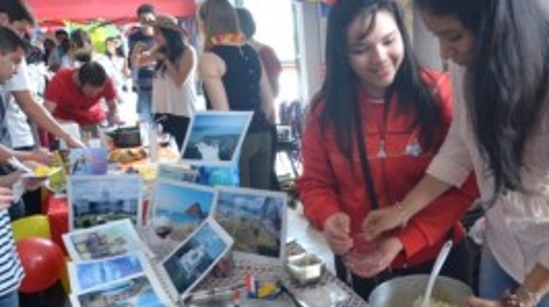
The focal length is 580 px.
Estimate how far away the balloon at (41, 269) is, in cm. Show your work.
Edges: (36, 236), (36, 293)
Physical span ≈ 24.2 cm
Span in the image = 293 - 236 = 57 px
Distance = focal length · physical span / span in the image = 580 · 24.2 / 57 = 246.2 cm
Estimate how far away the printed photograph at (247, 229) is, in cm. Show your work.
Edges: (250, 188), (250, 261)
Physical span ≈ 20.4 cm
Span in the image = 261 - 188 = 73 px
Distance = focal length · physical span / span in the image = 580 · 20.4 / 73 = 162.1 cm
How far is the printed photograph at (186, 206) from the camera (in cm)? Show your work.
Edges: (150, 209), (212, 209)
Physical span ≈ 18.8 cm
Span in the image = 212 - 150 = 62 px
Distance = focal length · physical span / span in the image = 580 · 18.8 / 62 = 175.9 cm
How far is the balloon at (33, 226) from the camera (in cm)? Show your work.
Edges: (11, 229), (50, 225)
Physical span ≈ 18.9 cm
Span in the image = √((50 - 11)² + (229 - 225)²) = 39 px
Distance = focal length · physical span / span in the image = 580 · 18.9 / 39 = 281.1 cm
